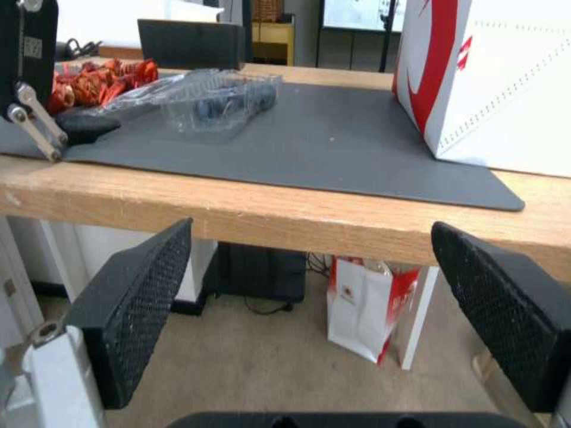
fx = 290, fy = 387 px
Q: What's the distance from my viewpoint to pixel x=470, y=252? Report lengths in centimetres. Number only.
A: 9.6
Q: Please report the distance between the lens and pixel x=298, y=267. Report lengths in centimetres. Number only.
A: 132.9
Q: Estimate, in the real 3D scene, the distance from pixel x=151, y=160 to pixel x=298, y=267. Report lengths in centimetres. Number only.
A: 109.9
